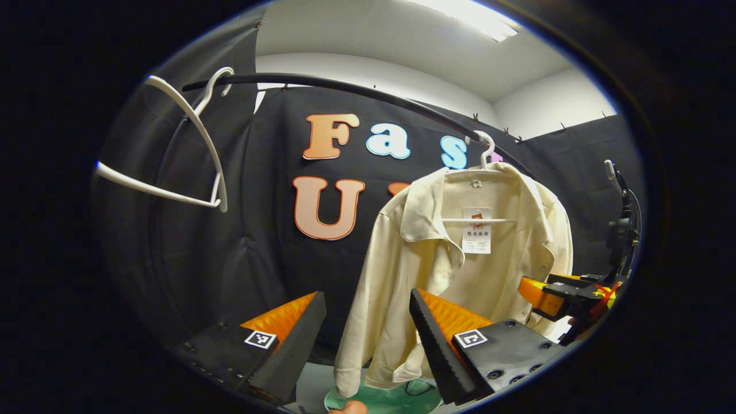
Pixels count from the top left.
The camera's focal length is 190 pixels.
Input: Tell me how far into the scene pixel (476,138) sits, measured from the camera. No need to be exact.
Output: 283 millimetres
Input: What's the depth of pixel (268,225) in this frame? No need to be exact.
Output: 796 millimetres
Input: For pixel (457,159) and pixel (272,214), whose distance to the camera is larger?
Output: pixel (457,159)
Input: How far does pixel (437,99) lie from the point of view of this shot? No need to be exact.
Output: 1942 millimetres
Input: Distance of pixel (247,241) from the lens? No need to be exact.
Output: 733 millimetres
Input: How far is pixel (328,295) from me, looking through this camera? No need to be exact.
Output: 846 millimetres
